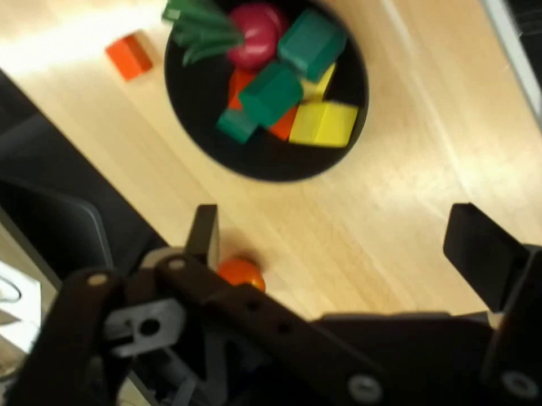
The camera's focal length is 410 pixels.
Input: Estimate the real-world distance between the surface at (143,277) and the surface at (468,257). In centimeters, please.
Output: 10.9 cm
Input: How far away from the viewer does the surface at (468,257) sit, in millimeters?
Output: 146 mm
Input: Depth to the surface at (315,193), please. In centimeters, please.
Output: 45.3 cm
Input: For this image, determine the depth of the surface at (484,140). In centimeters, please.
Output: 36.2 cm
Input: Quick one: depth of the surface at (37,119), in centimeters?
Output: 125.6 cm
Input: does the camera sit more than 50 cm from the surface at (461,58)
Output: no
